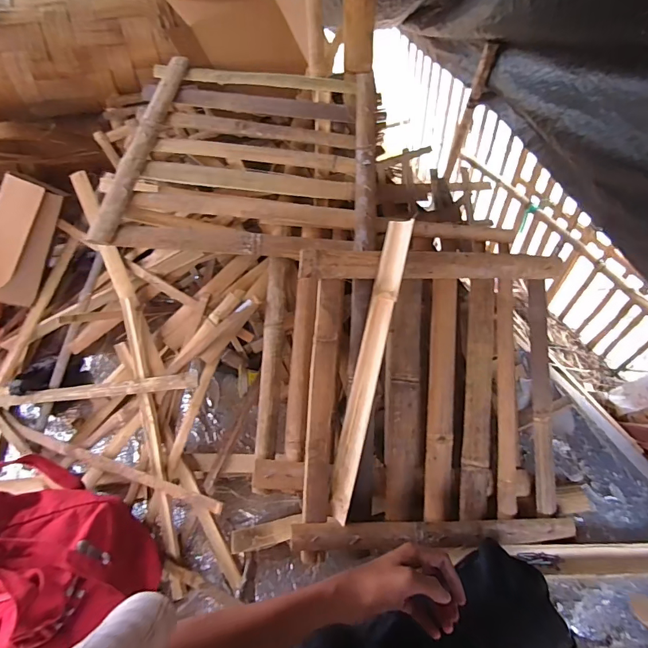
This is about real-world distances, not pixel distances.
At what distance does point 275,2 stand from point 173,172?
0.59 meters

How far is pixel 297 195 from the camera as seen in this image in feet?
2.69

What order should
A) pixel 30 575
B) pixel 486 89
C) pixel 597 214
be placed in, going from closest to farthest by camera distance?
pixel 30 575 < pixel 597 214 < pixel 486 89

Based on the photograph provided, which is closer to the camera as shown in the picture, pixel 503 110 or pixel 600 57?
pixel 600 57

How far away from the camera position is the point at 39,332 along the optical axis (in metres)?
0.92

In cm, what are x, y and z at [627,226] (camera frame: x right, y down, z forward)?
(91.1, -29.5, 118.0)

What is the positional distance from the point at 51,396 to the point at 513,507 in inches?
35.76

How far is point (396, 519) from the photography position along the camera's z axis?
2.391ft

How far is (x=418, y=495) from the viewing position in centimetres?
75.0

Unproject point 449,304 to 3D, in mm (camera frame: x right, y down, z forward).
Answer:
(238, -39, 756)

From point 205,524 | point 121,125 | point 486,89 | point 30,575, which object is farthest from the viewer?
point 486,89

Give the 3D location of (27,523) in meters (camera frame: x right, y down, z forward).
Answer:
(-0.442, 0.296, 0.634)

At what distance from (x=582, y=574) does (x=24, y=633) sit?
85.4cm

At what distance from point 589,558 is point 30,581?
877 mm

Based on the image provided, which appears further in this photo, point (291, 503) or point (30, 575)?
point (291, 503)

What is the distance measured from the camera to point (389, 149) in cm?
257.7

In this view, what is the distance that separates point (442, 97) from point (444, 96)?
1.4 centimetres

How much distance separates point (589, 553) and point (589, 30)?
124.7cm

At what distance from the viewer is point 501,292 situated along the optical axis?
76.5 cm

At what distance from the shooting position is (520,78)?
141.3cm

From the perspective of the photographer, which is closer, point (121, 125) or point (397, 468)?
point (397, 468)

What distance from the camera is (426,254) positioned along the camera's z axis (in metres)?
0.72

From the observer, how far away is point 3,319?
3.244 feet
